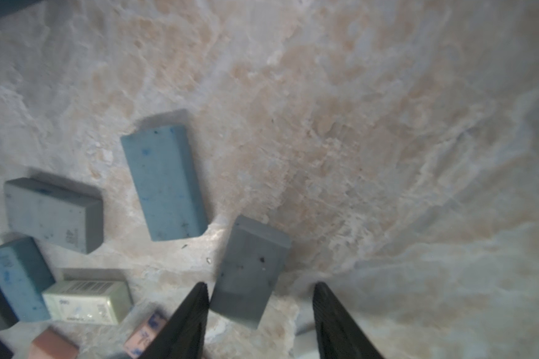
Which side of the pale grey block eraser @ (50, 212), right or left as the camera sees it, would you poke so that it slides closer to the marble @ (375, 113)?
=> left
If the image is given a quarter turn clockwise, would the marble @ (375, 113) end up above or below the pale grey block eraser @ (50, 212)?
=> below
